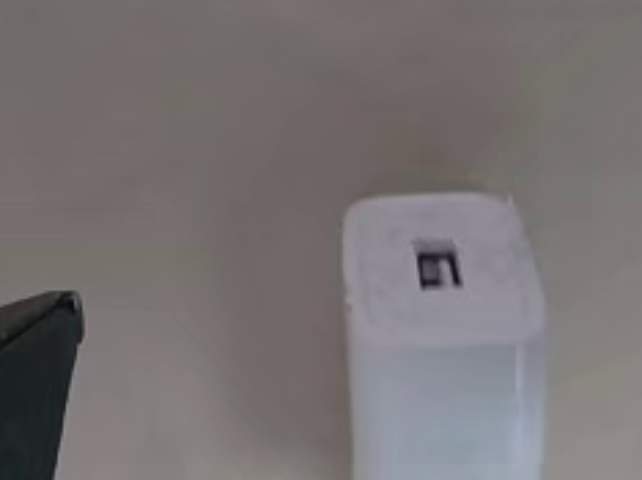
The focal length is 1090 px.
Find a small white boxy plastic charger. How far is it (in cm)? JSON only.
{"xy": [443, 423], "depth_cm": 11.8}
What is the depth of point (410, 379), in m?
0.12
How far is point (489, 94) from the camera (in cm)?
13.8
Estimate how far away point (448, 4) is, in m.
0.13
